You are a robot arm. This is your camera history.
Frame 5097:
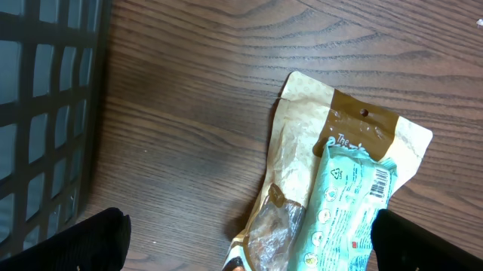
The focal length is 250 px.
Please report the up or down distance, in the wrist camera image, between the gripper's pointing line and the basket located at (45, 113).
2.5 centimeters up
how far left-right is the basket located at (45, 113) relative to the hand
10.7 centimeters left
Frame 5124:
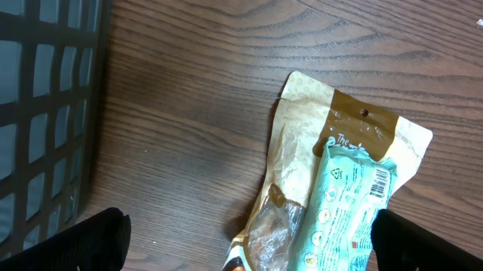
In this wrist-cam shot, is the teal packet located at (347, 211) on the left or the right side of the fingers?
right
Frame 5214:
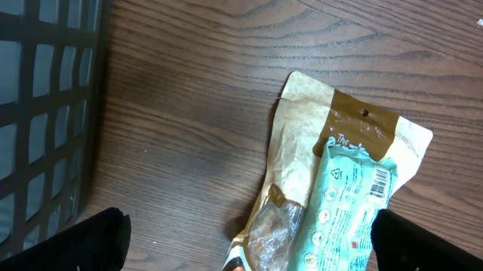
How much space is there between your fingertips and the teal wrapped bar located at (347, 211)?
14.4 centimeters
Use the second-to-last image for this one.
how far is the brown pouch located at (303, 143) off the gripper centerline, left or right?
5.2 centimeters right
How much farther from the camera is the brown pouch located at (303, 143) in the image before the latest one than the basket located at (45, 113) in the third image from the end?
7.8 centimeters
